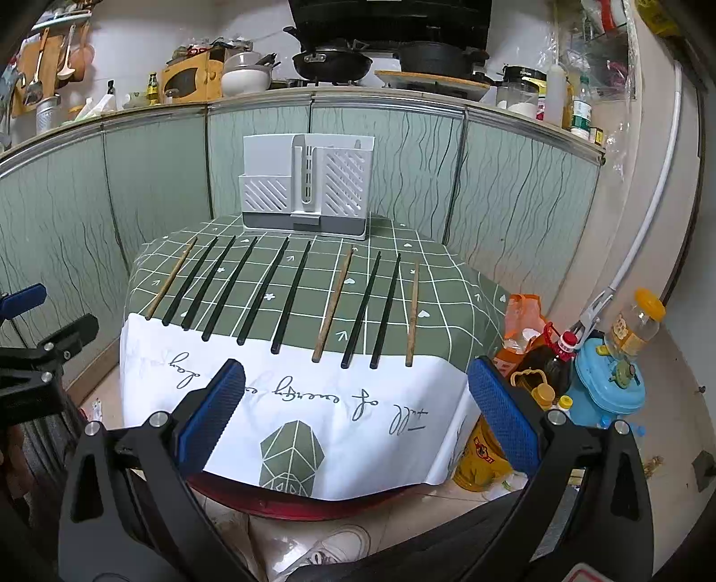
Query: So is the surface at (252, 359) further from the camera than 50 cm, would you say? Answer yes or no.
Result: no
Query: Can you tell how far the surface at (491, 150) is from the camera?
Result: about 60.3 cm
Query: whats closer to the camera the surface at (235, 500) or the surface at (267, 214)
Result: the surface at (235, 500)
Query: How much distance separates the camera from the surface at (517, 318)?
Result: about 68.9 cm
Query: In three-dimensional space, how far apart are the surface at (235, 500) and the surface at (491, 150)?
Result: about 88.6 cm
